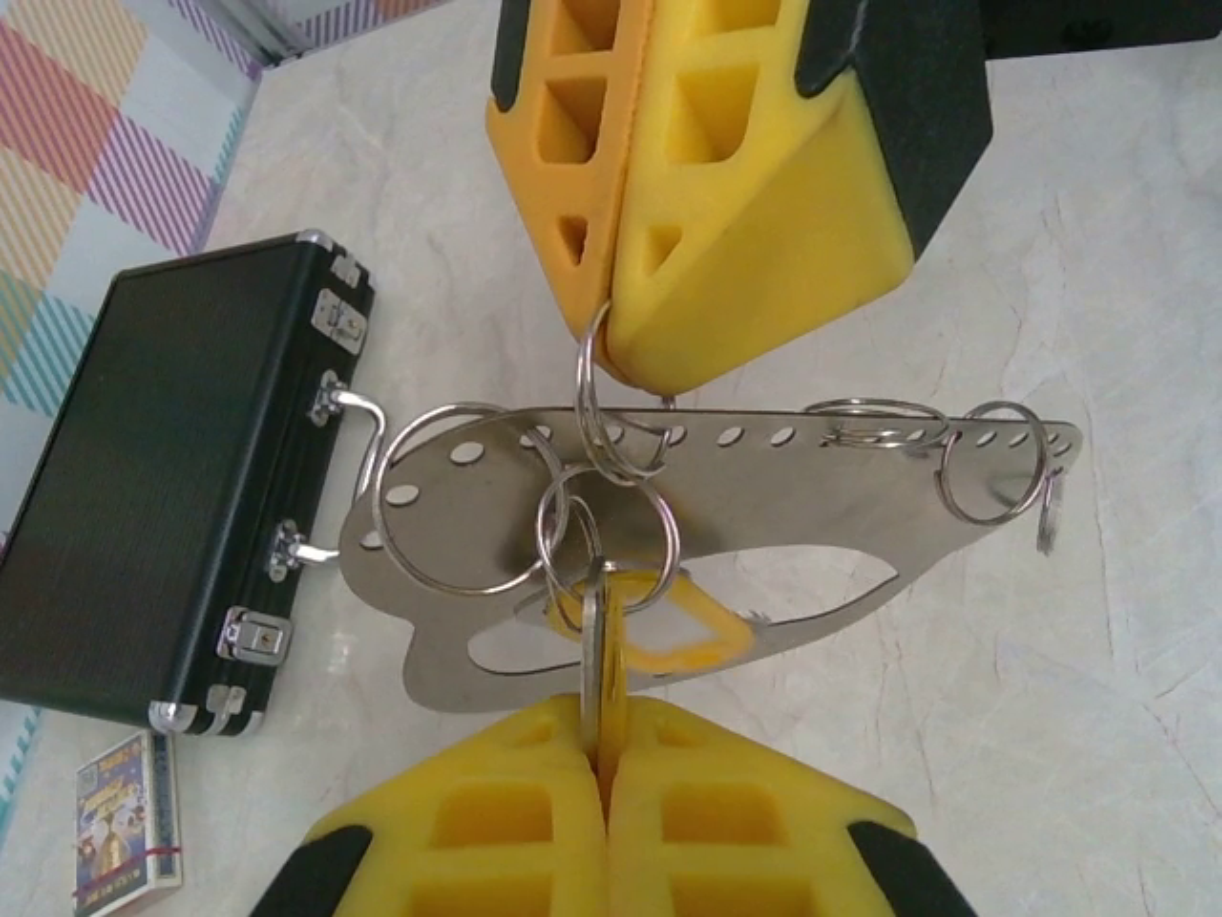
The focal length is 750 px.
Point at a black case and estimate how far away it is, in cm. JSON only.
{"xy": [146, 600], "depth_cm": 39.9}
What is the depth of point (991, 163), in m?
0.358
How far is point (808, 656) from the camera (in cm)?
31.3
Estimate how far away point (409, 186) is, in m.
0.541
